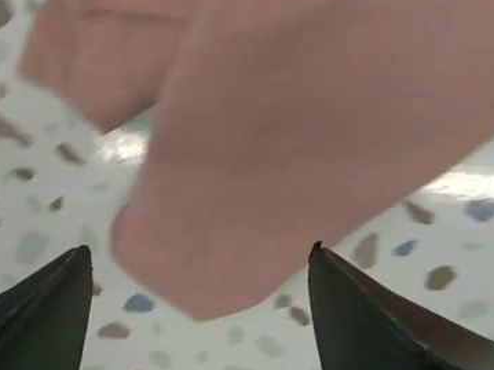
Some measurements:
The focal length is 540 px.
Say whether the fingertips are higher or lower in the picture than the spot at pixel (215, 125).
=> lower
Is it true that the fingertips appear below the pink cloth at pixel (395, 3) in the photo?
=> yes
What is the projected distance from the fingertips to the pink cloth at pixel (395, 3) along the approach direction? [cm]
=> 13.5
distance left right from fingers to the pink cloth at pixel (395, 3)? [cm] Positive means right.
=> 8.6
